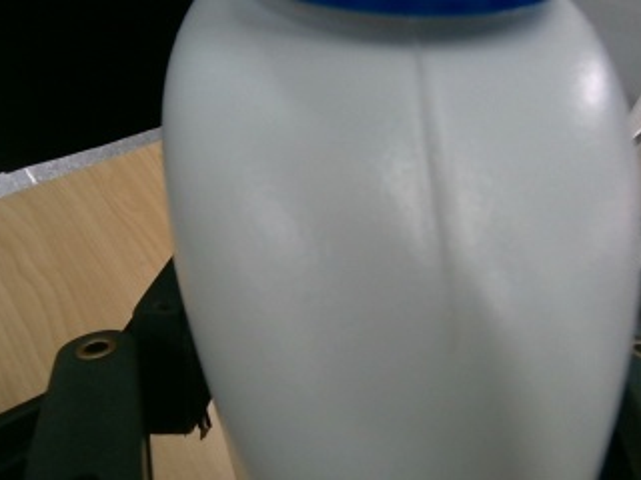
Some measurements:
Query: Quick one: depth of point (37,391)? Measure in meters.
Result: 0.33 m
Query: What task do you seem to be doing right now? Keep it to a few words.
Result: Grasping a container
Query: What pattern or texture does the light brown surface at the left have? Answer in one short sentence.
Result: It has a light wood-grain pattern.
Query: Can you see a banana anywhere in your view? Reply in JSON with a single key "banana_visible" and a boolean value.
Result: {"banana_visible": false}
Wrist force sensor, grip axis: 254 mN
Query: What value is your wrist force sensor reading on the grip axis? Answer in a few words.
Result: 254 mN
